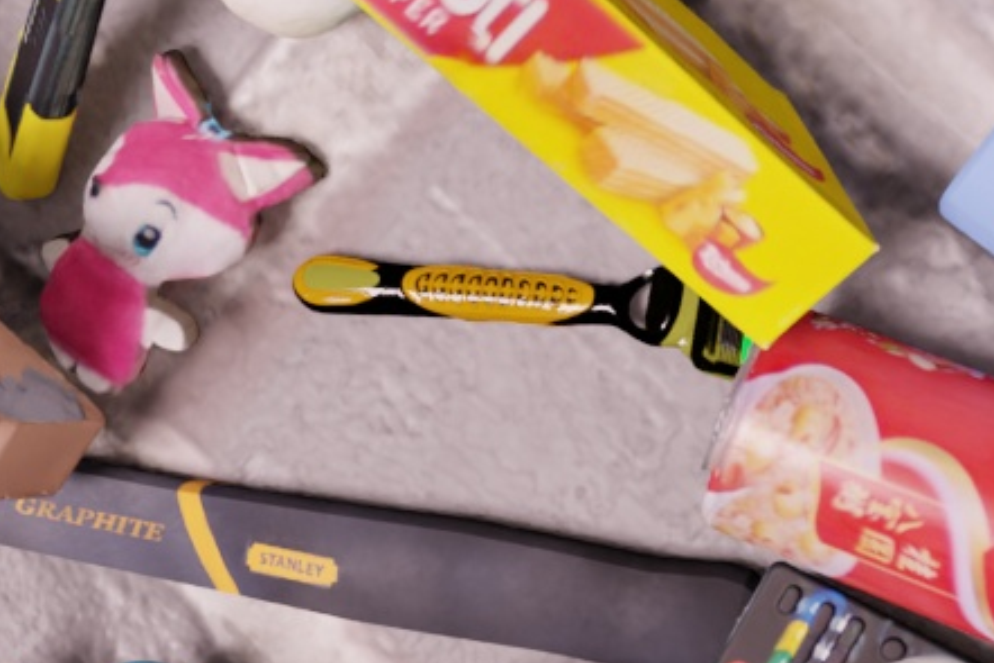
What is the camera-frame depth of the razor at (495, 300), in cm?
61.5
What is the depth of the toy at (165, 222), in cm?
63.1
